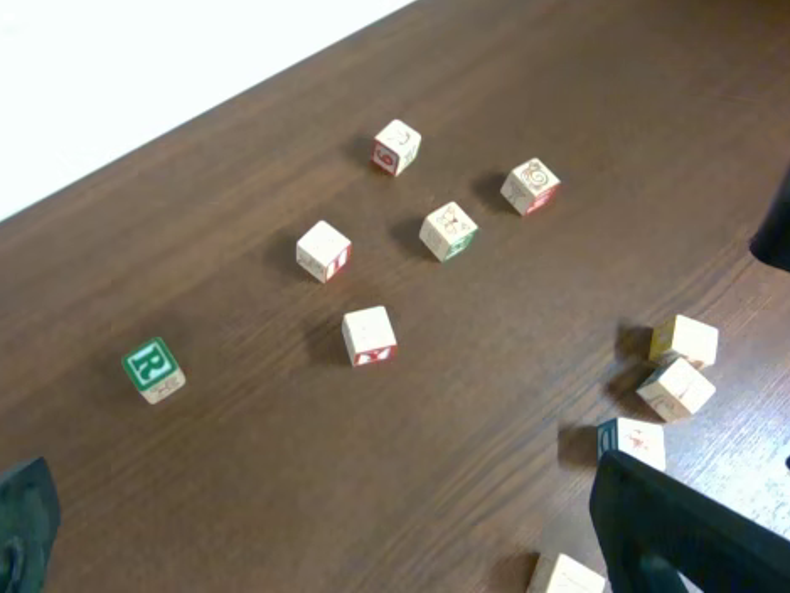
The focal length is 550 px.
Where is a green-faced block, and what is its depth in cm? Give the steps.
Location: (155, 374)
Edges: (138, 347), (169, 393)
Size in the image = √((169 - 138)² + (393 - 347)²) = 55 px
True size ≈ 4.0 cm
Depth = focal length · true size / size in the image = 550 · 4.0 / 55 = 40.0 cm
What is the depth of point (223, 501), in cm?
36.3
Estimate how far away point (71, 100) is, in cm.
41.5
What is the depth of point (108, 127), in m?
0.457
